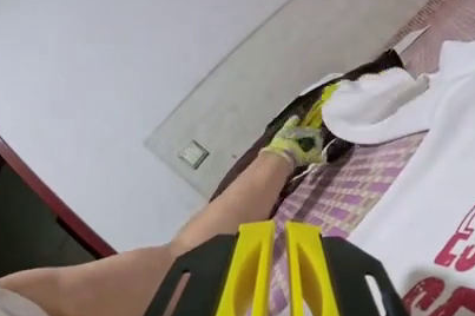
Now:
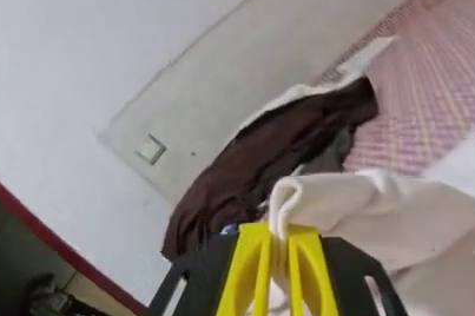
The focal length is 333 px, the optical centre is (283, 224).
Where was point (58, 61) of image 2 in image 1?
[104, 77]
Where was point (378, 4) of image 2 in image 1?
[408, 2]
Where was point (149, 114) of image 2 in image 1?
[191, 121]
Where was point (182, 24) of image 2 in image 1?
[218, 35]
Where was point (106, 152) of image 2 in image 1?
[151, 159]
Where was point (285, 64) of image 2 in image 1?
[321, 66]
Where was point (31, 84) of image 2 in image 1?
[80, 98]
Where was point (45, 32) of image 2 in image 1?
[91, 51]
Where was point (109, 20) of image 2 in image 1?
[150, 37]
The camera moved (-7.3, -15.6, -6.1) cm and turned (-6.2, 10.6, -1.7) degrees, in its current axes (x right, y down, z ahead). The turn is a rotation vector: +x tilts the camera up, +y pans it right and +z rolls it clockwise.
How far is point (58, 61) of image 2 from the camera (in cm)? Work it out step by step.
In image 1: (104, 77)
Lens distortion: too large to triangulate
Depth ~ 120.3 cm
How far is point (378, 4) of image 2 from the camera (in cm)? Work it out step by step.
In image 1: (408, 2)
Lens distortion: too large to triangulate
Depth ~ 149.1 cm
